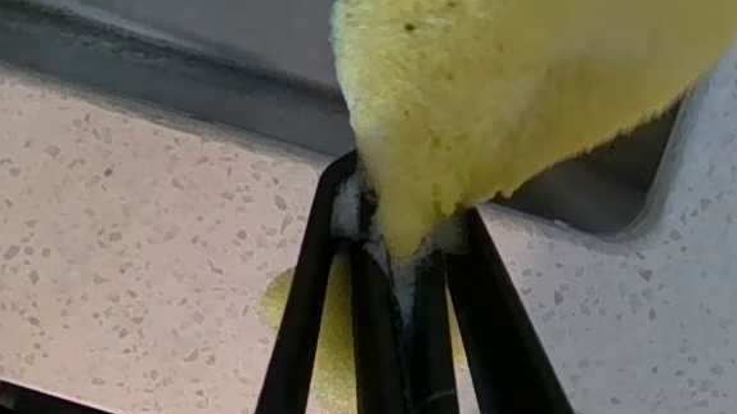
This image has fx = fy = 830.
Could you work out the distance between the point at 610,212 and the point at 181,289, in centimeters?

Approximately 14.7 centimetres.

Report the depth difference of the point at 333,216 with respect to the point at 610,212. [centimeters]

Approximately -17.4 centimetres.

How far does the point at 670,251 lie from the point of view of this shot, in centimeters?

Approximately 27.1 centimetres.

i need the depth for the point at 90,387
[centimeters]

Approximately 27.5 centimetres.

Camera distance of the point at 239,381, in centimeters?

Approximately 27.6 centimetres.

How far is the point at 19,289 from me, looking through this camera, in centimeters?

Approximately 27.0 centimetres.

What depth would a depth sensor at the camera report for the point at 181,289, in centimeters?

Approximately 27.1 centimetres.

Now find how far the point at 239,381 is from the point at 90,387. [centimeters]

Approximately 5.2 centimetres.

